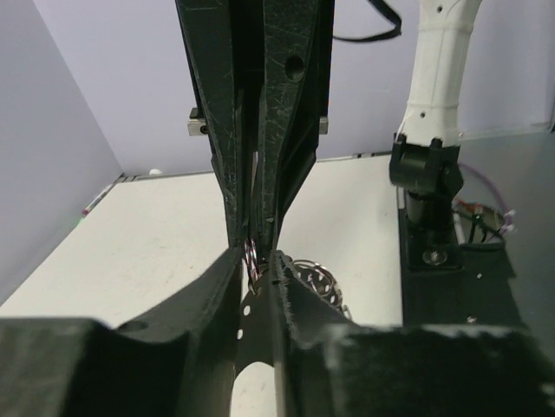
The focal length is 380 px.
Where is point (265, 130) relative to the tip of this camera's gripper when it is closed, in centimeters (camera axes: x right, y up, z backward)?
(0.4, 5.0, -0.5)

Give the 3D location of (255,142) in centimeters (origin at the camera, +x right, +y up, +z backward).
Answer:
(-1.0, 2.9, -16.7)

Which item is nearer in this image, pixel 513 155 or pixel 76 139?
pixel 513 155

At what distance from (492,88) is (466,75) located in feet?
0.186

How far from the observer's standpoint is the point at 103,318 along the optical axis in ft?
1.929

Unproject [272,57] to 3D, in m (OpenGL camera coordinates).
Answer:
(-0.002, 0.061, -0.153)

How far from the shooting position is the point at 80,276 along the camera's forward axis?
2.284 feet

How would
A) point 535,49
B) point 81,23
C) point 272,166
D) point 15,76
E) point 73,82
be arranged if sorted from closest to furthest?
1. point 272,166
2. point 535,49
3. point 15,76
4. point 81,23
5. point 73,82

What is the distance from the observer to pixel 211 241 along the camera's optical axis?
68.6cm

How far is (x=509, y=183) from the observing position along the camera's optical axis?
0.623 meters

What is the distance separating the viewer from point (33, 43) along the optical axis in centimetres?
80.7

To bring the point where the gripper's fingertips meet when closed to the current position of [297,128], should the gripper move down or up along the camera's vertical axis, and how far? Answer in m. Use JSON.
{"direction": "up", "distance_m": 0.055}

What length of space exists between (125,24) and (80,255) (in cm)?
50.5

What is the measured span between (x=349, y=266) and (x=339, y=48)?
0.441m

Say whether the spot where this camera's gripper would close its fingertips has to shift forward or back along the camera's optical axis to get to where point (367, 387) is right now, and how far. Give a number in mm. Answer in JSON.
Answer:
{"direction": "back", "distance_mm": 119}

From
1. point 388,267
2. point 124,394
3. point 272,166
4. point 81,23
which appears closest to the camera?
point 124,394

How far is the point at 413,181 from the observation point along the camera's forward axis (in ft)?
1.636

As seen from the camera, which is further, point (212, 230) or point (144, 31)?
point (144, 31)

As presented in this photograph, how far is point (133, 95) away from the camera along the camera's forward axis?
0.913m

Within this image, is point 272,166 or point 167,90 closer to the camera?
point 272,166

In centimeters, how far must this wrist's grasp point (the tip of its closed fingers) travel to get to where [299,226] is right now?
51.8

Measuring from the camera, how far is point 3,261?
73.0 cm

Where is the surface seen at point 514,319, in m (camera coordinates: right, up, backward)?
(0.269, -0.125, -0.426)

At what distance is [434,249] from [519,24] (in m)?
0.441

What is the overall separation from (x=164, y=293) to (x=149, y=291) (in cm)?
3.0

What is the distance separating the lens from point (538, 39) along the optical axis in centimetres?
66.1

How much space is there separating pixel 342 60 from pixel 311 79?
0.647m
